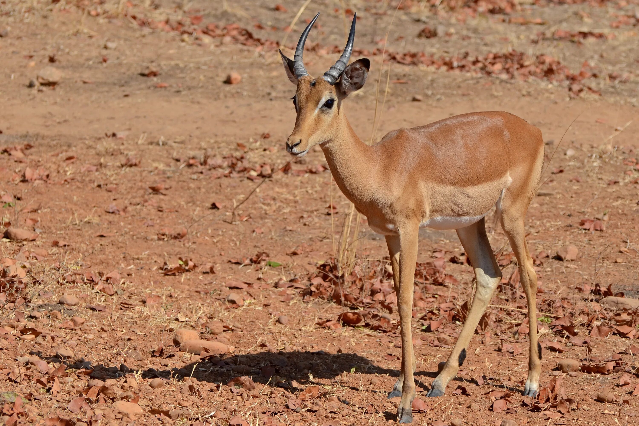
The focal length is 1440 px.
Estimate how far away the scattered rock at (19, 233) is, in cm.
1353.1
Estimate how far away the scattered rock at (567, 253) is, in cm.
1393.0
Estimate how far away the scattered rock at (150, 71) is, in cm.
2401.6
